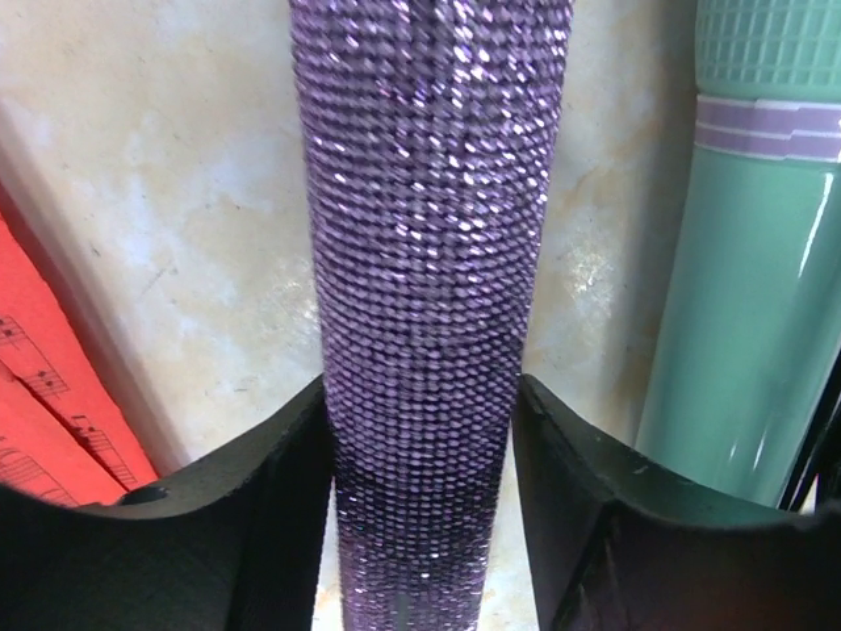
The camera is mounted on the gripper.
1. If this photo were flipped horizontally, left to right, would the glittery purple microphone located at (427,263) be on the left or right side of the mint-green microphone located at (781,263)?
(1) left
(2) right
2
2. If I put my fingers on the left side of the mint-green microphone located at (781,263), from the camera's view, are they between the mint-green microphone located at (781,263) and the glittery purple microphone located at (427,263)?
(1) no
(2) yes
2
